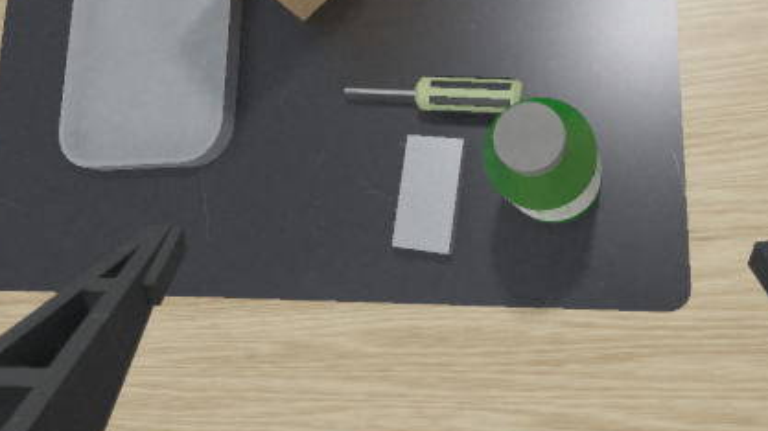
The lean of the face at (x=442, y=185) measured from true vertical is 90 degrees.
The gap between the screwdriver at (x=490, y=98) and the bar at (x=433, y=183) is 0.6 inches.
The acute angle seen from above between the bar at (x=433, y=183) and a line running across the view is 81 degrees.
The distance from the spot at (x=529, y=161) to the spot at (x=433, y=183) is 4.8 inches.
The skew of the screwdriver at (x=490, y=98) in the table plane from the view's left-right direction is 8 degrees.
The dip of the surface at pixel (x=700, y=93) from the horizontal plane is 0 degrees.
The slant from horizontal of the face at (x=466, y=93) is 7 degrees.
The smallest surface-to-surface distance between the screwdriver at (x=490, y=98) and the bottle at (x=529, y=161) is 0.6 inches.
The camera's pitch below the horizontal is 69 degrees.
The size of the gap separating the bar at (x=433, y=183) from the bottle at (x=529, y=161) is 1.1 inches.
